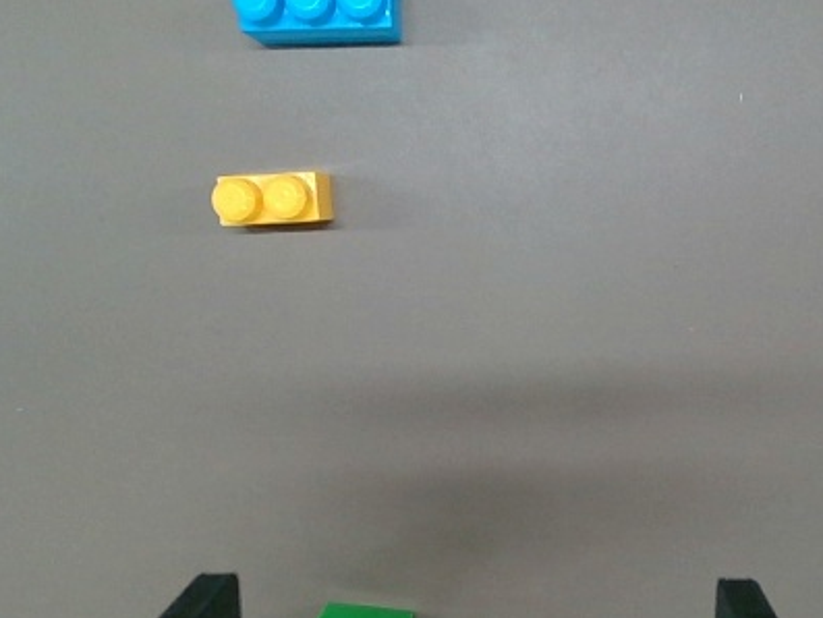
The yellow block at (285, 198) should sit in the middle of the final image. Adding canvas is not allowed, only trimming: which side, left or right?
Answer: Right.
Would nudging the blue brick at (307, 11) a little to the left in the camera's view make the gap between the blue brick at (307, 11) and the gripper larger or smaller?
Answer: Larger.
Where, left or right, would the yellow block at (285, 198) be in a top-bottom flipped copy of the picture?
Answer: Left.
